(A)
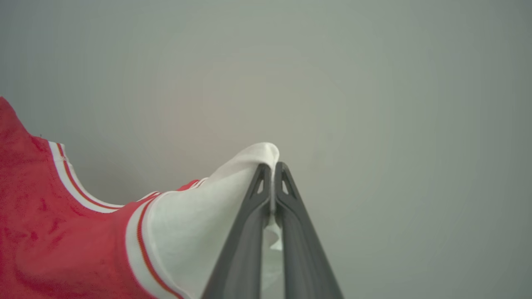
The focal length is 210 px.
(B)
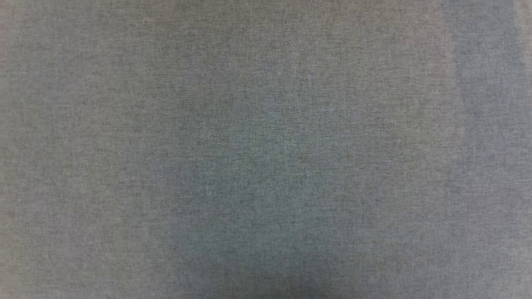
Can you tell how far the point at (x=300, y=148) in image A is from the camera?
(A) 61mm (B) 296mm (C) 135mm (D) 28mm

B

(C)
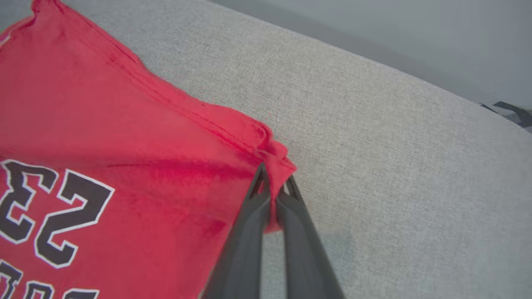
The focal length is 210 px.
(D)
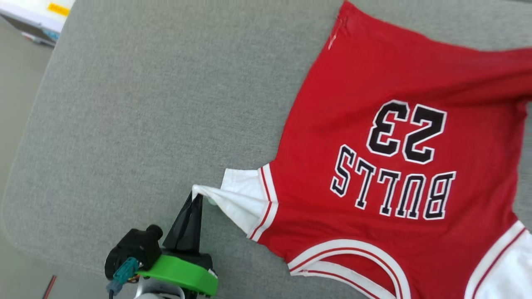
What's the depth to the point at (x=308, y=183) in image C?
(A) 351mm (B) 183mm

B

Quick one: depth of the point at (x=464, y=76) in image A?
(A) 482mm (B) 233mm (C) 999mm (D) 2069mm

B

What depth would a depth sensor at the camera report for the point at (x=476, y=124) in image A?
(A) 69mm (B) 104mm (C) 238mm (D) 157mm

C

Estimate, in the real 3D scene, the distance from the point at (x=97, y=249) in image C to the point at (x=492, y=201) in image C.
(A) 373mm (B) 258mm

A

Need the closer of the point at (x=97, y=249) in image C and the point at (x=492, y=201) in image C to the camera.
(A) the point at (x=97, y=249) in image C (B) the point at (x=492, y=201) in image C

A

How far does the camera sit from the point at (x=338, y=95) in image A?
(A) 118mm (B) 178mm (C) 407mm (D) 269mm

D

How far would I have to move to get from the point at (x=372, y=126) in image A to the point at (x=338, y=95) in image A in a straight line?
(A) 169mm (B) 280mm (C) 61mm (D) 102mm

C

